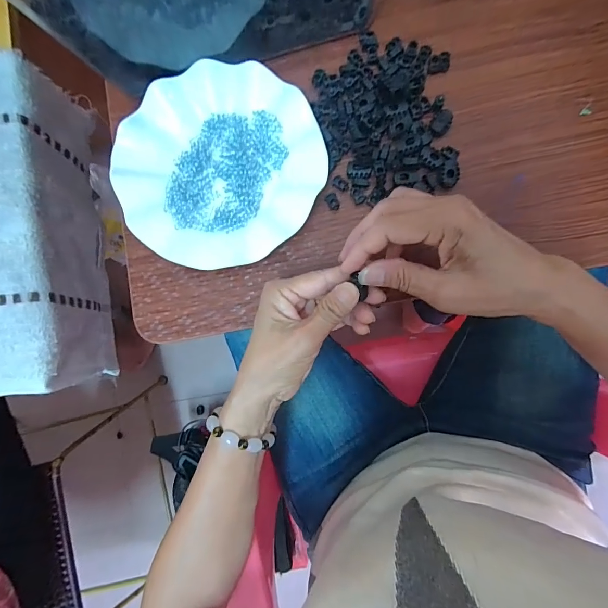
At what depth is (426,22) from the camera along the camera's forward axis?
0.336 meters

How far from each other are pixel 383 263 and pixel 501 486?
0.827 feet

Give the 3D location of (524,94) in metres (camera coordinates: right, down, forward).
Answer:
(0.195, -0.186, 0.312)

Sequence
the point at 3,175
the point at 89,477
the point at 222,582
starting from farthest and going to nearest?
the point at 89,477 > the point at 3,175 > the point at 222,582

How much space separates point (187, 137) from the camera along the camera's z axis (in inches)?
12.75

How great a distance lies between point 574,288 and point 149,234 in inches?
12.70

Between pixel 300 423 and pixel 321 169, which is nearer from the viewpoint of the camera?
pixel 321 169

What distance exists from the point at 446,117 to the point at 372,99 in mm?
67

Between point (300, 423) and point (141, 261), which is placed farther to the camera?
point (300, 423)

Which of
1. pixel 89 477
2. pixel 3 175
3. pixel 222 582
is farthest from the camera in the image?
pixel 89 477

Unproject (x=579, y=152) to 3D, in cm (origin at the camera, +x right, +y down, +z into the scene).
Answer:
(23.7, -13.1, 30.3)

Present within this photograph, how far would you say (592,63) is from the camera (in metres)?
0.309

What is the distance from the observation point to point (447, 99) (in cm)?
31.8

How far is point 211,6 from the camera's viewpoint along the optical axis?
308mm

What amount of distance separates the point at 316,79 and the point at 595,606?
41.2 cm

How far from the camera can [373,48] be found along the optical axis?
32.6 cm

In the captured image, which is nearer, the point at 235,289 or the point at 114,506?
the point at 235,289

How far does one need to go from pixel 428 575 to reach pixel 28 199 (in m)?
0.489

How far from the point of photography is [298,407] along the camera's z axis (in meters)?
0.421

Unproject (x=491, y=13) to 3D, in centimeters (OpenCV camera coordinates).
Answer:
(17.1, -26.4, 32.1)

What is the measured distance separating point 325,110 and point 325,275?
0.548ft

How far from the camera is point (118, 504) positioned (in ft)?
2.696

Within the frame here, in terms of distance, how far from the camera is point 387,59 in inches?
12.69
